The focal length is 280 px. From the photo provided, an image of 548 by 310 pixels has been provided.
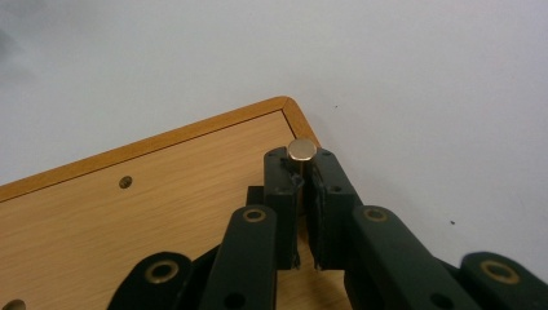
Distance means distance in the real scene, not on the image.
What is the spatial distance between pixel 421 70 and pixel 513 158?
0.070 m

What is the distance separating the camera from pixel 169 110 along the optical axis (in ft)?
0.576

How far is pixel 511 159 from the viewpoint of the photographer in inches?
5.36

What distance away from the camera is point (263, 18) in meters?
0.213

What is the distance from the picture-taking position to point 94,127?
17.3 centimetres

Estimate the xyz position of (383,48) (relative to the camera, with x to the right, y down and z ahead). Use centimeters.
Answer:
(7.3, -7.0, 18.5)

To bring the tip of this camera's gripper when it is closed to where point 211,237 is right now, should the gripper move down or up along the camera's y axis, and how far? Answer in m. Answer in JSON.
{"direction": "down", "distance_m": 0.020}

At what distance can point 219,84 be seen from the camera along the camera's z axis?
0.183 meters

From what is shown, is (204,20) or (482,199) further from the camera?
(204,20)

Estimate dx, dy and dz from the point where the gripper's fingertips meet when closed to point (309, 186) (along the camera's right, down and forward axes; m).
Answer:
(0.002, 0.003, -0.026)

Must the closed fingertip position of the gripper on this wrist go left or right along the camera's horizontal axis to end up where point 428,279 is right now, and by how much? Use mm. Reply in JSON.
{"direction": "right", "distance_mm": 18}

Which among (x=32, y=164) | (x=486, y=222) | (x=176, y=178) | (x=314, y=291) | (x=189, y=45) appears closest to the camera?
(x=314, y=291)

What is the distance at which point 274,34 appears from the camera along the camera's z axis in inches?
7.95

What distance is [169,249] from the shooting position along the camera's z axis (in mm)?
90

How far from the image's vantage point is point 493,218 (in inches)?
4.83

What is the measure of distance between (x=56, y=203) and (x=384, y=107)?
159 mm

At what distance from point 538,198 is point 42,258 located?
0.197 meters

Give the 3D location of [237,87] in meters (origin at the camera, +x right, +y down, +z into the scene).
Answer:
(-0.023, -0.043, 0.179)

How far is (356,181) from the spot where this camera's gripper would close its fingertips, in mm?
41

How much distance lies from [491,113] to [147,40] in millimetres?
231

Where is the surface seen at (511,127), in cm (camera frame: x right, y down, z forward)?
(12.4, -1.4, 14.5)

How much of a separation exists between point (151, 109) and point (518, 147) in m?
0.204

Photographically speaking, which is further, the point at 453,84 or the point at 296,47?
the point at 296,47

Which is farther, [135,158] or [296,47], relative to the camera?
[296,47]

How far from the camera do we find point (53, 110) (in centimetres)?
18.2

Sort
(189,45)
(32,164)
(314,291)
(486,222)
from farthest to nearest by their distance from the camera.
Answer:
(189,45) → (32,164) → (486,222) → (314,291)

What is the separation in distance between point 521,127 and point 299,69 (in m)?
0.125
